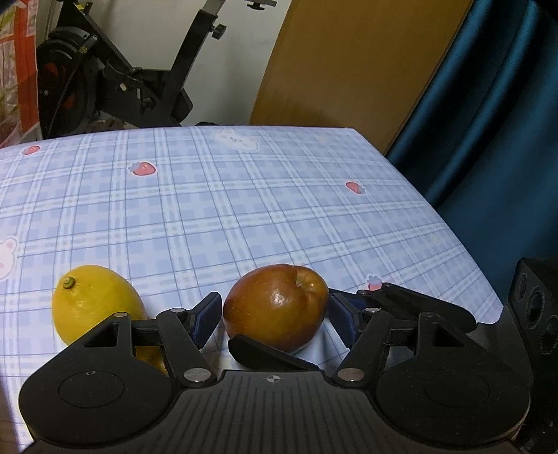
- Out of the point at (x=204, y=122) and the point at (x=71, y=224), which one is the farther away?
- The point at (x=204, y=122) sits farther back.
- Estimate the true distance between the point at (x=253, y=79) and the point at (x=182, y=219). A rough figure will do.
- That's roughly 1.02 metres.
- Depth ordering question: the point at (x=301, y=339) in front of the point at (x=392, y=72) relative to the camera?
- Yes.
